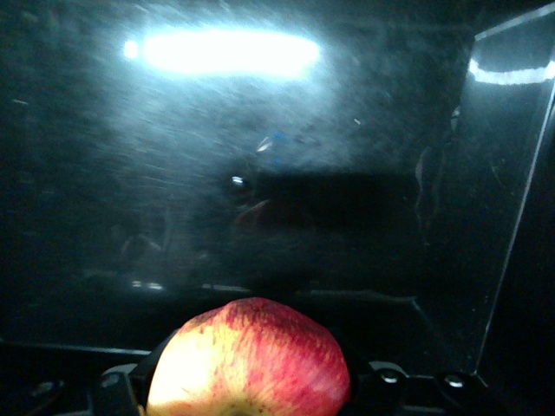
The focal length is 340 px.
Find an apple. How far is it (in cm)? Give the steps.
Position in the image: (251, 357)
Opposite edges: (160, 356), (343, 356)
Size in pixels = 343 - 160 = 183 px
Actual size ≈ 6.2 cm
Distance = focal length × actual size / size in pixels = 340 × 6.2 / 183 = 11.5 cm
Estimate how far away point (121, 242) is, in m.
0.184
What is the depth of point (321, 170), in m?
0.173
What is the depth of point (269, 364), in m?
0.105
